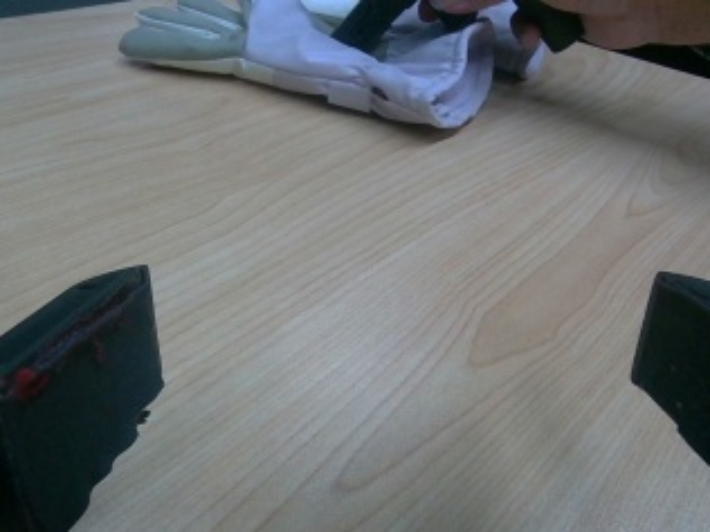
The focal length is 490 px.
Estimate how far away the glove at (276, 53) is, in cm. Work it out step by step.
True span ≈ 24.5 cm
Edge pixels: (125, 37), (491, 77)
Span in pixels = √((491 - 125)² + (77 - 37)²) = 368 px
Distance = focal length × true span / span in pixels = 490 × 24.5 / 368 = 32.6 cm
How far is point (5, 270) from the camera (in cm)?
17.8
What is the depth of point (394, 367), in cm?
15.6
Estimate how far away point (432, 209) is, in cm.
22.4
